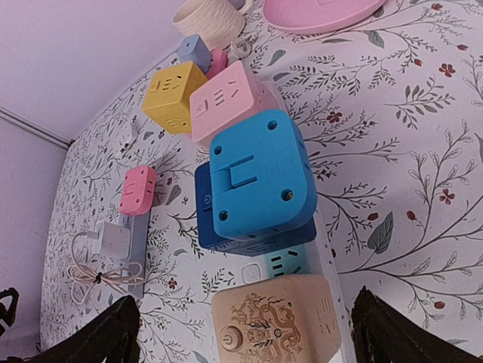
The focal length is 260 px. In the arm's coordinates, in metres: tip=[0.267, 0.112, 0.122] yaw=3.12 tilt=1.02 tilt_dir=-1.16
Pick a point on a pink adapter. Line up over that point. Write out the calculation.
Pink adapter: at (139, 181)
Spot straight below the gripper: (277, 308)
Error right in the picture ≈ -0.209 m
Error up in the picture ≈ 0.143 m
Picture right, in the arm's axes = (cos(yaw), sin(yaw)) = (cos(3.12), sin(3.12)) = (-1.000, 0.022)
Picture up, in the arm's axes = (-sin(yaw), cos(yaw)) = (-0.022, -1.000)
Move = error right * picture right + error up * picture up = -0.209 * (-1.000, 0.022) + 0.143 * (-0.022, -1.000) = (0.206, -0.148) m
New position = tip + move = (0.267, 0.112) + (0.206, -0.148) = (0.473, -0.036) m
Length of the move = sqrt(0.206^2 + (-0.148)^2) = 0.254 m
Lined up before moving (within 0.02 m)? 0.254 >= 0.02, so no
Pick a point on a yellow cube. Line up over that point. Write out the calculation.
Yellow cube: at (167, 98)
Spot straight below the gripper: (277, 308)
Error right in the picture ≈ -0.110 m
Error up in the picture ≈ 0.192 m
Picture right, in the arm's axes = (cos(yaw), sin(yaw)) = (cos(3.12), sin(3.12)) = (-1.000, 0.022)
Picture up, in the arm's axes = (-sin(yaw), cos(yaw)) = (-0.022, -1.000)
Move = error right * picture right + error up * picture up = -0.110 * (-1.000, 0.022) + 0.192 * (-0.022, -1.000) = (0.106, -0.194) m
New position = tip + move = (0.267, 0.112) + (0.106, -0.194) = (0.373, -0.082) m
Length of the move = sqrt(0.106^2 + (-0.194)^2) = 0.221 m
Lined up before moving (within 0.02 m)? 0.221 >= 0.02, so no
